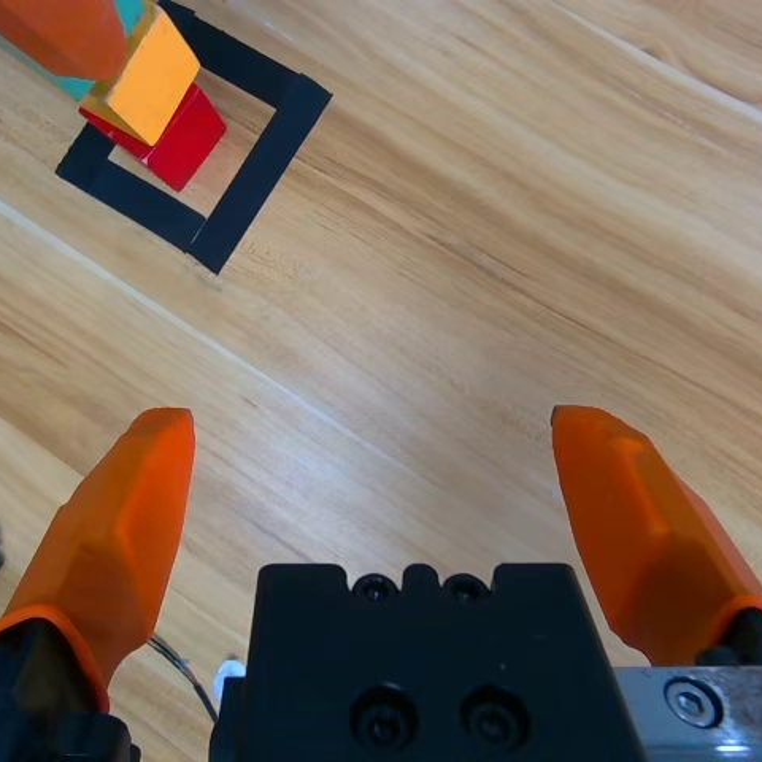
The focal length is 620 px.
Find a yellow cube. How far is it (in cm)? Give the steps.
Pixel: (138, 102)
Edges: (116, 126), (180, 33)
Size in pixels = sqrt((180 - 116)**2 + (126 - 33)**2) = 113 px
Real size ~ 4.3 cm
Distance from the camera = focal length * real size / size in pixels = 620 * 4.3 / 113 = 23.6 cm
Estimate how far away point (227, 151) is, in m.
0.300
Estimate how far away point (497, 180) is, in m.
0.285
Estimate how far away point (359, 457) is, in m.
0.290
